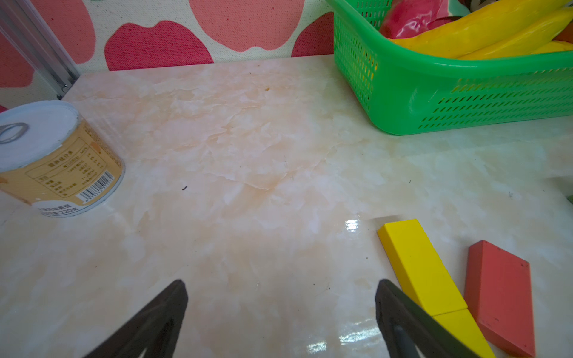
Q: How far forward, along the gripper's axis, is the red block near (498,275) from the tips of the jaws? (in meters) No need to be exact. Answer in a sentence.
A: Moving straight along its axis, the tool tip reaches the level of the red block near (498,275) after 0.03 meters.
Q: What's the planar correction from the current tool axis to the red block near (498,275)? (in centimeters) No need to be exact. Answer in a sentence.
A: To line the gripper up with the red block near (498,275) in its own frame, it should move 15 centimeters to the right and 3 centimeters down.
